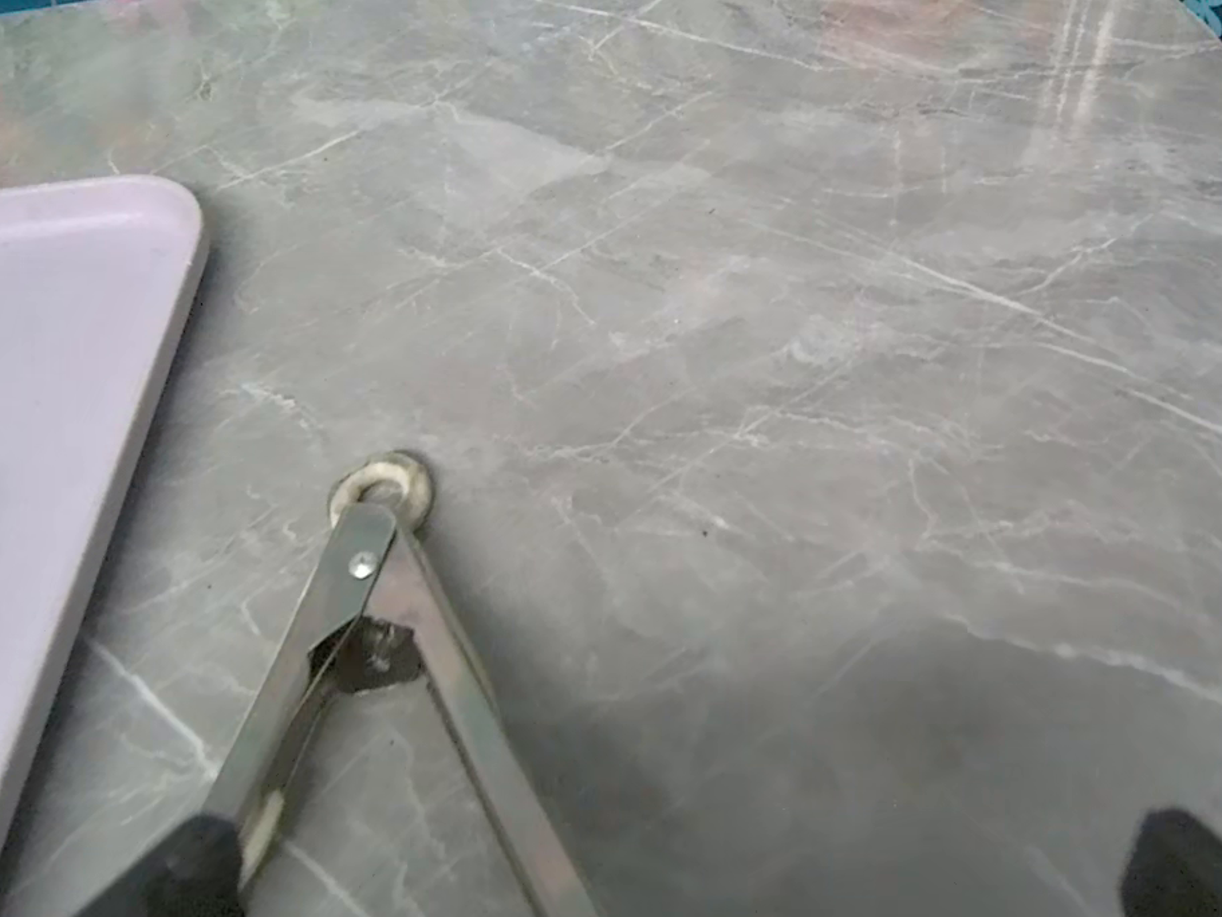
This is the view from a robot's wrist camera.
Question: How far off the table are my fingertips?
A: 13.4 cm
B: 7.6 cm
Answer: B

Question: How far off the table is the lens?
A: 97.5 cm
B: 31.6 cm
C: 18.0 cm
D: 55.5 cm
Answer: C

